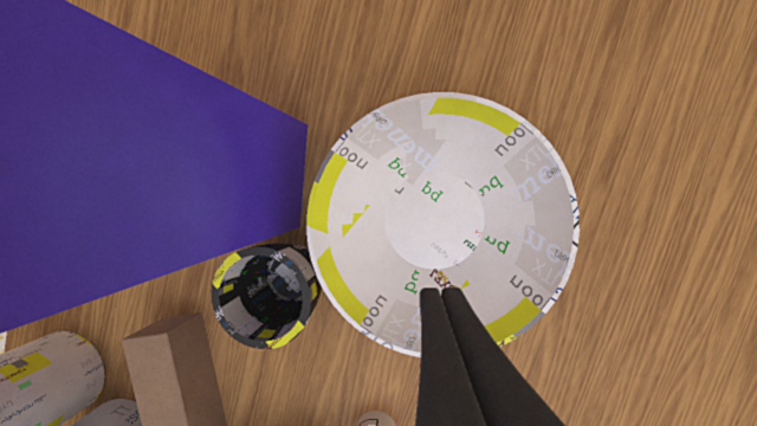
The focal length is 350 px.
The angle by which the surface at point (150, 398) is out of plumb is 90°.
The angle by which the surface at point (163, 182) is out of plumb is 0°.
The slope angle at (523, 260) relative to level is 52°.
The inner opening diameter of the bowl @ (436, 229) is 14.1 centimetres.
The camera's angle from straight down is 9°.
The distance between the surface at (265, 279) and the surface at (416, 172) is 13.2 centimetres.
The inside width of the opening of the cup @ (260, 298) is 5.1 centimetres.
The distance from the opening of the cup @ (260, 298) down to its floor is 5.2 centimetres.
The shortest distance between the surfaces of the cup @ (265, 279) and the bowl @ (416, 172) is 0.5 centimetres.
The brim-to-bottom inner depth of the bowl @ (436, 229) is 4.8 centimetres.
